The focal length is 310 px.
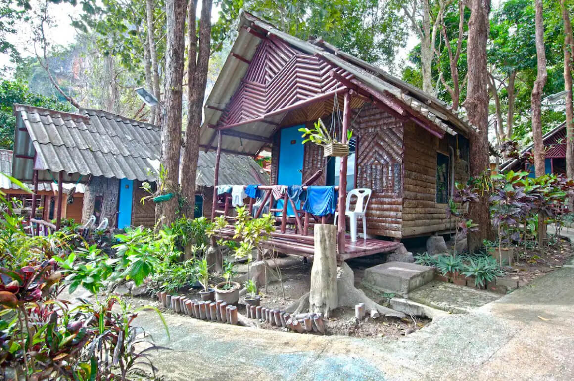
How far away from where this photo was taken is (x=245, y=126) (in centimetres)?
928

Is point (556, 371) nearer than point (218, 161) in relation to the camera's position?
Yes

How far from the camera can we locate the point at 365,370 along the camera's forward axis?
8.83 ft

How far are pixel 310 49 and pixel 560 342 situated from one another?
5.69 meters

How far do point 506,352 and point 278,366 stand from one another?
2156 millimetres

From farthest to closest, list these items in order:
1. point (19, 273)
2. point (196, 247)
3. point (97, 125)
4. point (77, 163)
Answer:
1. point (97, 125)
2. point (77, 163)
3. point (196, 247)
4. point (19, 273)

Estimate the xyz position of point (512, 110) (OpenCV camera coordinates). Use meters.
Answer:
(12.36, -4.40, 17.00)

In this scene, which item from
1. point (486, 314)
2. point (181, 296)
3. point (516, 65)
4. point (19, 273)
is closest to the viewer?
point (19, 273)

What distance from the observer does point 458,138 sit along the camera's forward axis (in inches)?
362

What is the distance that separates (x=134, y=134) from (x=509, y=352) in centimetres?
1204

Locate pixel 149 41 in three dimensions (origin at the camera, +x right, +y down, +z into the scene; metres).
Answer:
(-5.34, -5.77, 12.02)

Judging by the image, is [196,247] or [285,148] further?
[285,148]

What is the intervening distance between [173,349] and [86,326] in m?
1.60

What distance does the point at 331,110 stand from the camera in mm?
8500

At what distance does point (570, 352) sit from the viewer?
2.88m

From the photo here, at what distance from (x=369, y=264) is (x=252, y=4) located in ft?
42.1

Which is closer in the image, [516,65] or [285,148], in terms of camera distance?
[285,148]

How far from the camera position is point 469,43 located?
7.25 meters

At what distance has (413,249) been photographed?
7.63m

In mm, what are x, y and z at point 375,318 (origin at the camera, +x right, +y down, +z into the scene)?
(1201, 1736, 4215)

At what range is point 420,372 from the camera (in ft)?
8.66

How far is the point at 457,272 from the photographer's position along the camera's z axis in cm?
543

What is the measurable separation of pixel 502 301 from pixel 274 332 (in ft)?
10.7
